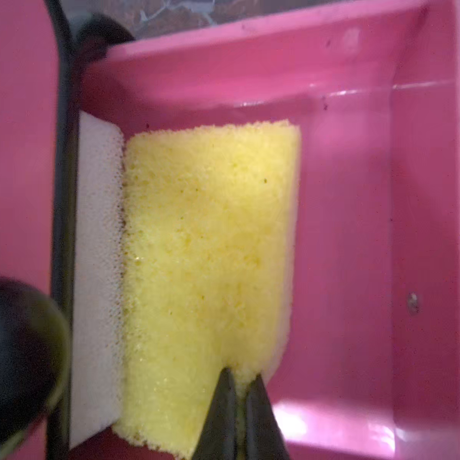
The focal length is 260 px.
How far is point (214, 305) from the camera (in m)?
0.102
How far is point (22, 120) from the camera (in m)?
0.064
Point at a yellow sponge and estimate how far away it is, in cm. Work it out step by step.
Pixel: (209, 179)
Opposite edges: (123, 285), (291, 291)
Size in pixels = sqrt((291 - 123)^2 + (291 - 285)^2) = 168 px
Real size: about 7.0 cm
Depth = focal length * real size / size in pixels = 260 * 7.0 / 168 = 10.8 cm
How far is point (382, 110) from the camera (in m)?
0.103
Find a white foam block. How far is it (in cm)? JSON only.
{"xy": [96, 313], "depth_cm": 9.6}
